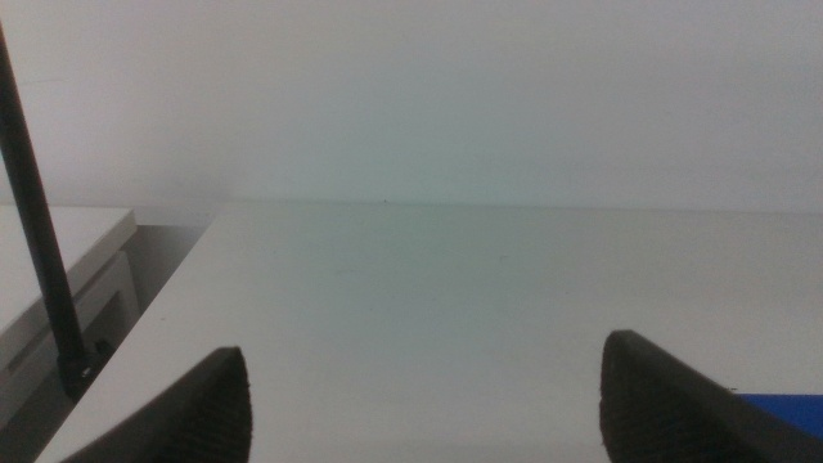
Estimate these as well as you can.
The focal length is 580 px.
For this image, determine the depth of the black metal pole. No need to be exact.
approximately 0.45 meters
